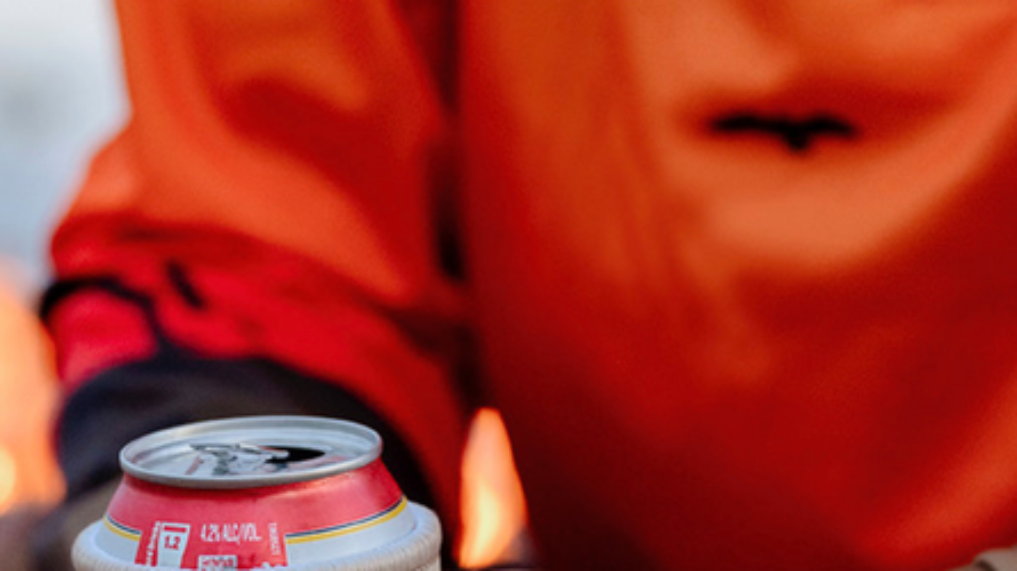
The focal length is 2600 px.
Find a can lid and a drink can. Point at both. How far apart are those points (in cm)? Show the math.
Can lid: at (250, 453), depth ≈ 54.7 cm
Drink can: at (254, 496), depth ≈ 52.2 cm
Offset in the image plane ≈ 0.6 cm
Depth offset = 54.7 - 52.2 = 2.5 cm
Straight-line distance = √(offset in the image plane² + depth offset²) = √(0.6² + 2.5²) = 2.6 cm
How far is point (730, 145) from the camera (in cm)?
72.6
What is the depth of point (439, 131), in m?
0.80
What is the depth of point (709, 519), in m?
0.73
